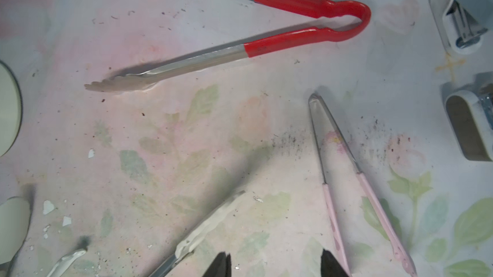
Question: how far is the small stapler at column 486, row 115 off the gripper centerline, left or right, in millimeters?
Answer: 186 right

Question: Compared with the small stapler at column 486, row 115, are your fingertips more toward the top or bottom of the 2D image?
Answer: bottom

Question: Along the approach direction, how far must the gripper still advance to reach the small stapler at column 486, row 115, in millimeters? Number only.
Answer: 100

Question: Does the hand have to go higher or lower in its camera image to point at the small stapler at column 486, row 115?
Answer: up

